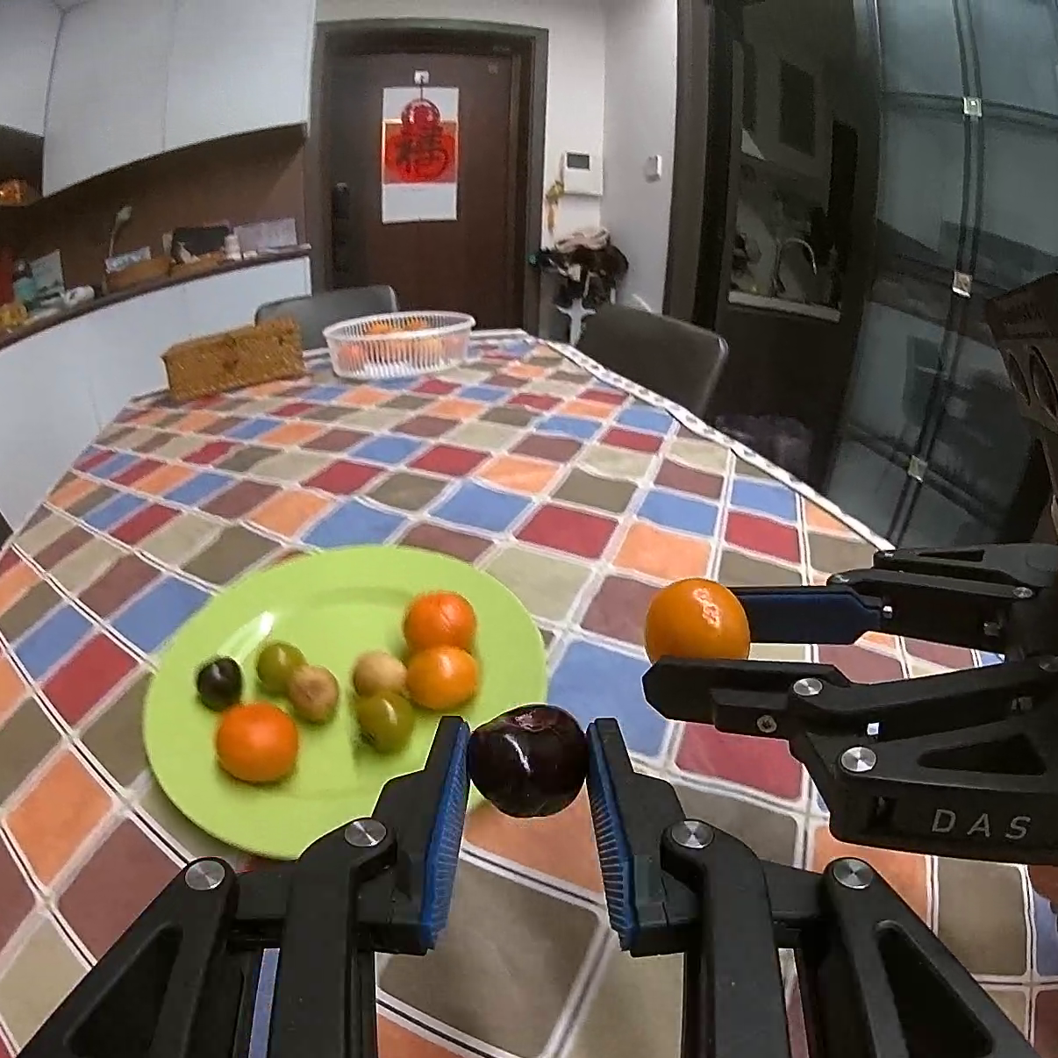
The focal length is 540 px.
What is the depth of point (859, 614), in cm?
14.1
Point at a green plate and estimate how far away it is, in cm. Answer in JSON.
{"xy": [340, 604], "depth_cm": 32.5}
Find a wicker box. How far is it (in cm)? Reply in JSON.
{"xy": [253, 353], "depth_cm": 77.3}
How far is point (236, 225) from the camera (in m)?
1.47
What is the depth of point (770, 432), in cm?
210.9
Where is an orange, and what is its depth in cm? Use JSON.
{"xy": [696, 615], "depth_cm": 15.1}
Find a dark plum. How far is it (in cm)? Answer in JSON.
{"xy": [525, 761], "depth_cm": 10.8}
